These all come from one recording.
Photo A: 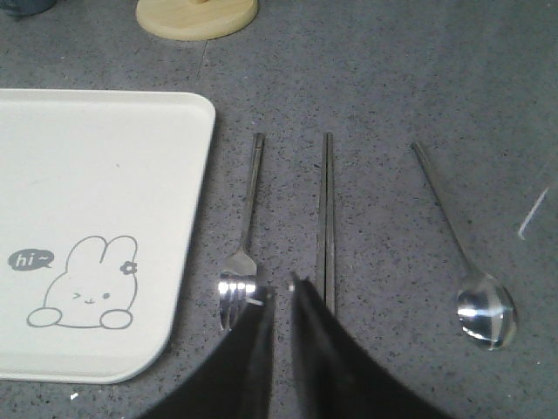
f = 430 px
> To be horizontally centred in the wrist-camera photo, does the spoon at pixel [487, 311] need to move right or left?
left
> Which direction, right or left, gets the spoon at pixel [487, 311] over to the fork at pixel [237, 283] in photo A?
left
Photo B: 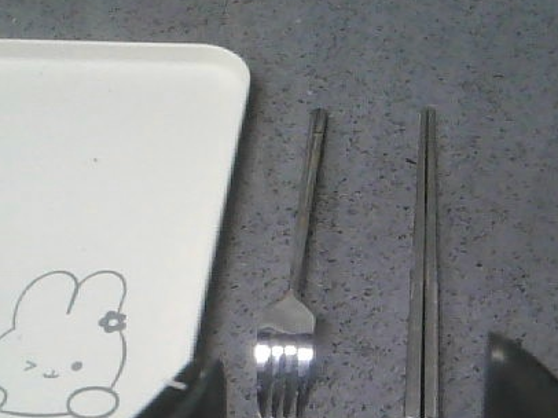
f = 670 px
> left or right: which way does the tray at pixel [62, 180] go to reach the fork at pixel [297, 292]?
right
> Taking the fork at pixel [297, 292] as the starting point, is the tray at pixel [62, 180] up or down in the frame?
up
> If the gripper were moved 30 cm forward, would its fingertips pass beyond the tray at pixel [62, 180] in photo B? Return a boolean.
true
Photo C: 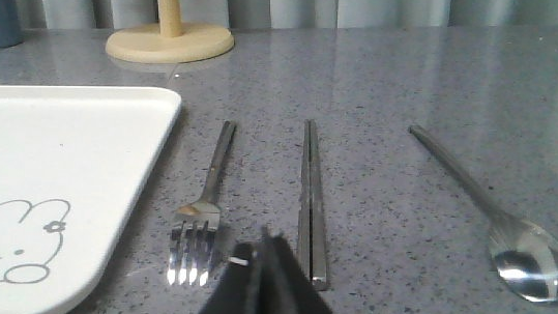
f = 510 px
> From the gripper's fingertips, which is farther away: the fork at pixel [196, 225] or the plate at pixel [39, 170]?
plate
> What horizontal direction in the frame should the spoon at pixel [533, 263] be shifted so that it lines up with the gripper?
left
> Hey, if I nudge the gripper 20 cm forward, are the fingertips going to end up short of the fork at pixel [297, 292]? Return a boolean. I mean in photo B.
false
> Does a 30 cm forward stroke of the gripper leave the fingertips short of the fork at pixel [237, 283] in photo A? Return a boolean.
false
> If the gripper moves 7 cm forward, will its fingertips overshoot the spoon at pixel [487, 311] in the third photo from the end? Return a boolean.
false
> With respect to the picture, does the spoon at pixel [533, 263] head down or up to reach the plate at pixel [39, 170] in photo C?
up
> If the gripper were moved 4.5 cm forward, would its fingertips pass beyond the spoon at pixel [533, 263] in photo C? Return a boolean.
false
